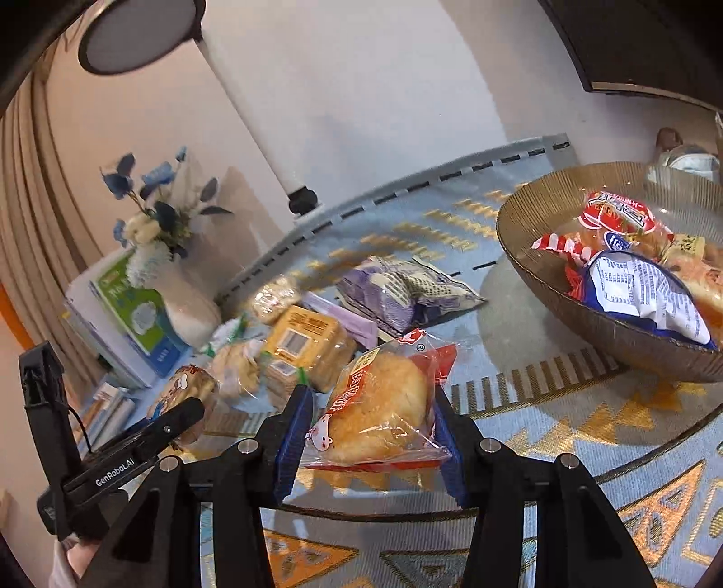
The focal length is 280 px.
From the viewpoint of this photo, the spot at 246,276 is 42.3 centimeters away.
From where the picture was taken, the spot at 591,297 is about 10.7 centimeters away.
Judging by eye, the spot at 307,330 is 23.4 centimeters from the camera.
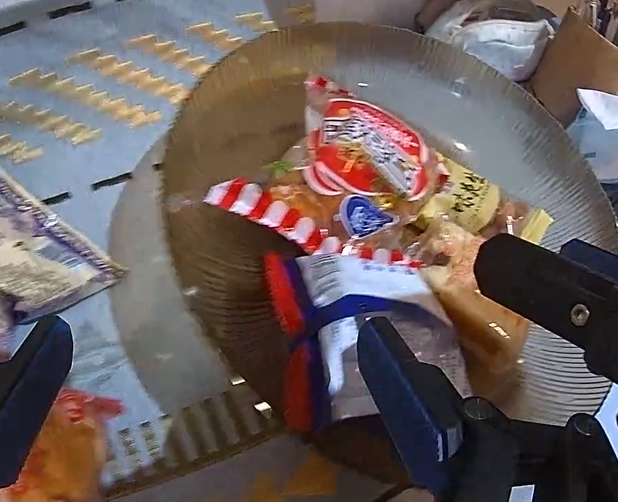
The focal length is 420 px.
From the viewpoint of this photo, the spot at 381,1 is 36.6 centimeters away.
From where the picture was taken, the spot at 289,238 is about 20.1 centimeters away.
Judging by eye, the spot at 457,441 is 7.3 centimeters from the camera.
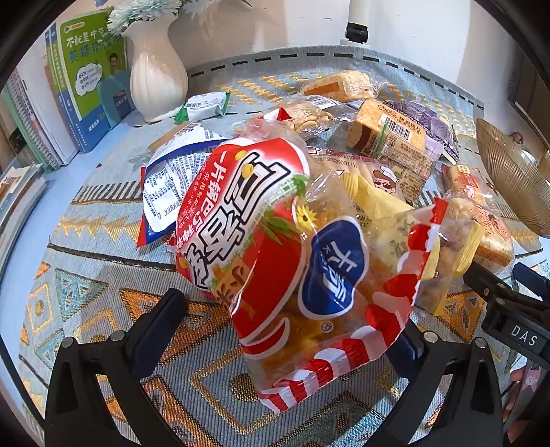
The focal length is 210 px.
From the viewpoint of this photo, the spot at 237,212 is 6.5 centimeters away.
From where the picture was taken, the spot at 244,364 is about 9.2 centimeters away.
Judging by eye, the spot at 427,300 is 10.3 centimeters from the camera.
